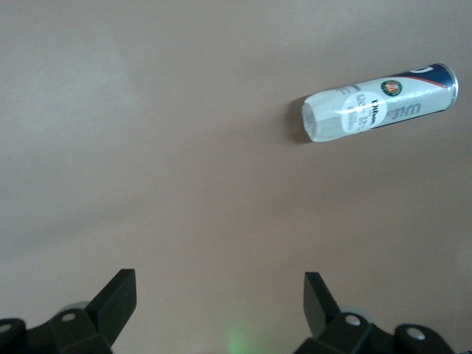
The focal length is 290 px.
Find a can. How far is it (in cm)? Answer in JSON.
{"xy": [361, 107], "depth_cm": 40.6}
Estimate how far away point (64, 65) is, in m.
0.407
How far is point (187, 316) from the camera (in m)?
0.594
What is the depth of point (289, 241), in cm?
55.6
